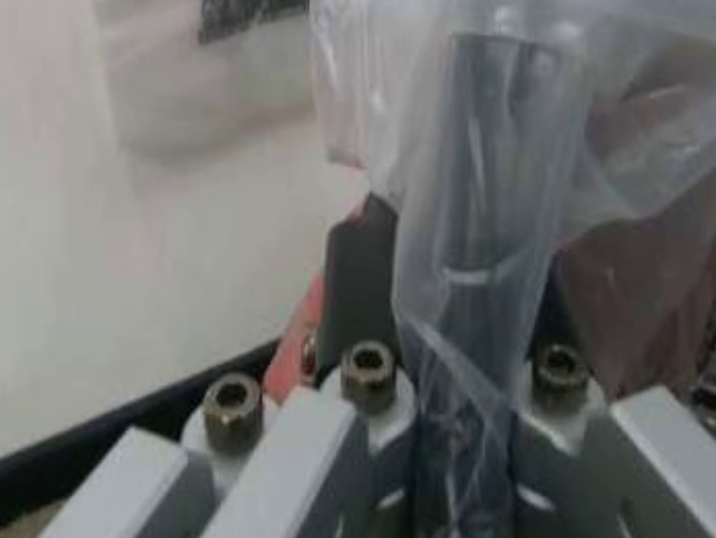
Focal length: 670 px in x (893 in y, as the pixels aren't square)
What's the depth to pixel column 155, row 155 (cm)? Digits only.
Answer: 48.5
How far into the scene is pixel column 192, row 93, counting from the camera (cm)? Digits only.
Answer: 46.8
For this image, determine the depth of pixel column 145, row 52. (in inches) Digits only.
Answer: 17.3
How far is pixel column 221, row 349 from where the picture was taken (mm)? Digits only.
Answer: 598
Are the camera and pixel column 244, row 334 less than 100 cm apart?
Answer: yes
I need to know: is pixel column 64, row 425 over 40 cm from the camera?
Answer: yes
